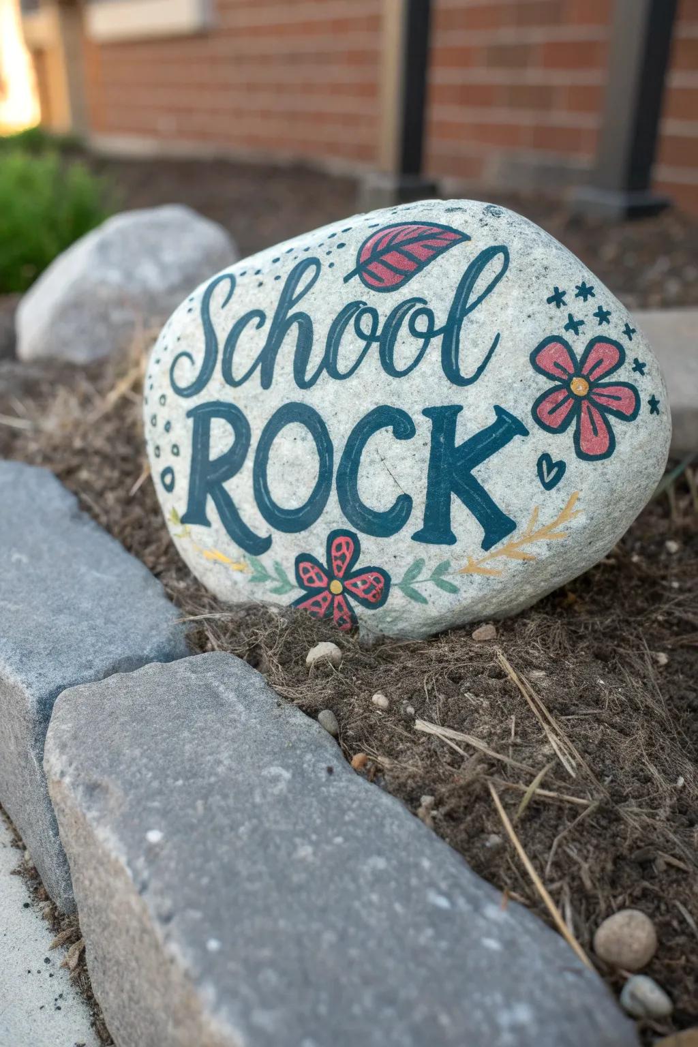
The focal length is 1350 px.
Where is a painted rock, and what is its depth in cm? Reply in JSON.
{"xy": [404, 422], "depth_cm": 77.3}
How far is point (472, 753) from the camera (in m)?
0.718
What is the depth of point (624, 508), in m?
0.770
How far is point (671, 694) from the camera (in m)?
0.797
